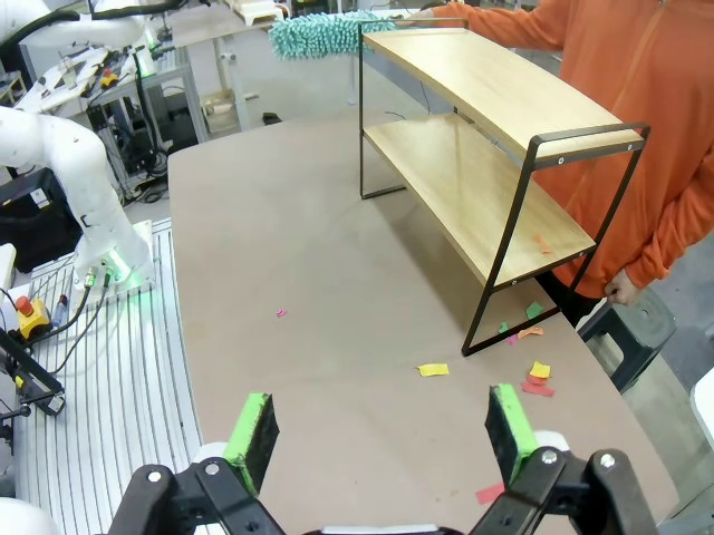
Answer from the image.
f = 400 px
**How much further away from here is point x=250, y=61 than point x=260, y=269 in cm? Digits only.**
295.0

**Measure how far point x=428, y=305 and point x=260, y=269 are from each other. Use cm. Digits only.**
30.0

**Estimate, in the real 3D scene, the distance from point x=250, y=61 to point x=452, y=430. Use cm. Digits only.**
414.9

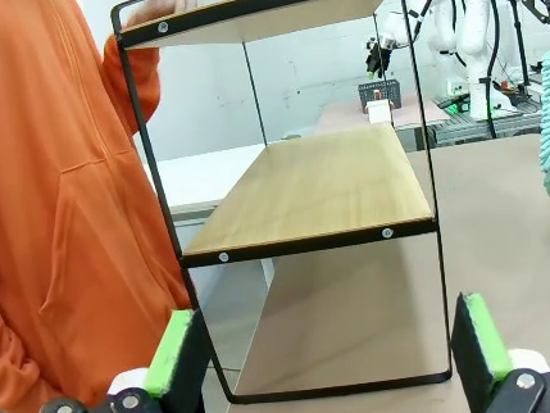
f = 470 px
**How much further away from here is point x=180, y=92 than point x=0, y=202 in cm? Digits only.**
229.8

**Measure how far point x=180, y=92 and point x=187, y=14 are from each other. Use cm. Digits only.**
254.4

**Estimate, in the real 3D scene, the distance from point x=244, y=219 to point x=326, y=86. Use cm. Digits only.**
330.8

